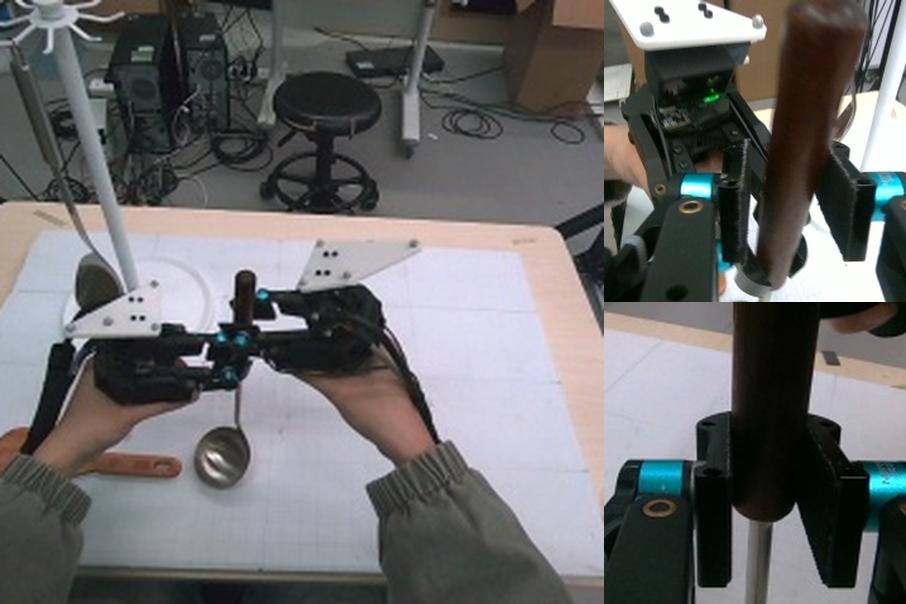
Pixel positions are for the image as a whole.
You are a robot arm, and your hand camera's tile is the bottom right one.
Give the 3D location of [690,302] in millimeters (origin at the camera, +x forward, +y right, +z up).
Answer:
(2497, -423, 981)

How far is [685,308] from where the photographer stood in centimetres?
240.8

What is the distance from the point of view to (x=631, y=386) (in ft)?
1.50

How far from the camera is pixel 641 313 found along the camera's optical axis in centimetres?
226.5

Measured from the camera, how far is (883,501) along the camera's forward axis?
8.3cm

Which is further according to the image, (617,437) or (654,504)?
(617,437)

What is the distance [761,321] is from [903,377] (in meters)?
0.56

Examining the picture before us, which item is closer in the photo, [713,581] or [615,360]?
[713,581]

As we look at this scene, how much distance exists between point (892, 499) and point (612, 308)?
8.341 feet

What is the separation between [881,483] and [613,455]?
0.32 m

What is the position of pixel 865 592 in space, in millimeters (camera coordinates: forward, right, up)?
(289, 76, -97)

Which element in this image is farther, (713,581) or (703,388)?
(703,388)

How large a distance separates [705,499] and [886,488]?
37 mm

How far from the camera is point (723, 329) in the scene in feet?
7.23

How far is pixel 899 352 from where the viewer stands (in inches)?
87.63

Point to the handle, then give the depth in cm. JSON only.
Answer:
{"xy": [775, 364], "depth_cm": 8.1}

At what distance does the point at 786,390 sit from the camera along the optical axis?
0.280ft

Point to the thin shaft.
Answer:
(757, 582)

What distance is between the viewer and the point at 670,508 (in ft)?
0.24
